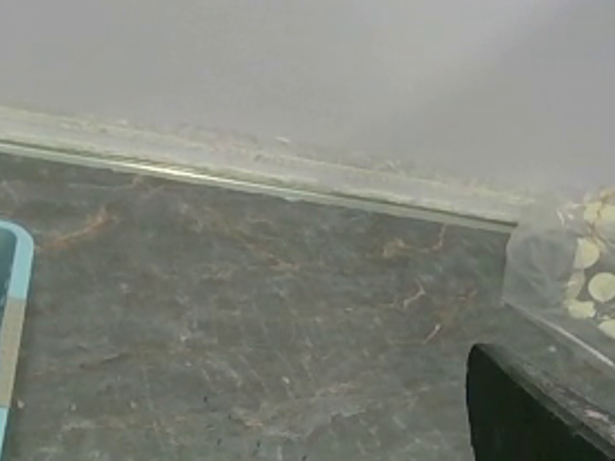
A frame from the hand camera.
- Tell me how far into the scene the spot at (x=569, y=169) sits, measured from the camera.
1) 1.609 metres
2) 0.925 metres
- 2
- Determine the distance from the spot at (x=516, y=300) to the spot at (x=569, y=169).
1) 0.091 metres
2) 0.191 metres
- 2
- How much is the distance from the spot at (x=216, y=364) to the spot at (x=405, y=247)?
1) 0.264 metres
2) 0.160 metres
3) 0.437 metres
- 1
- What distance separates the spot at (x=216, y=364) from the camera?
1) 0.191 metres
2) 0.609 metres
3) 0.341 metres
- 2
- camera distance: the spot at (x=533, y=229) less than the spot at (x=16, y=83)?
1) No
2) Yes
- 1
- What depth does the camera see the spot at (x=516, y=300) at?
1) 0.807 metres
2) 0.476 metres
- 1
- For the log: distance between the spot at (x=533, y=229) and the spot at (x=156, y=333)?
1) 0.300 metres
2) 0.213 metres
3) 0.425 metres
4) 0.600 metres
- 3
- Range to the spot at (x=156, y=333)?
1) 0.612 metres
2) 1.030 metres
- 1
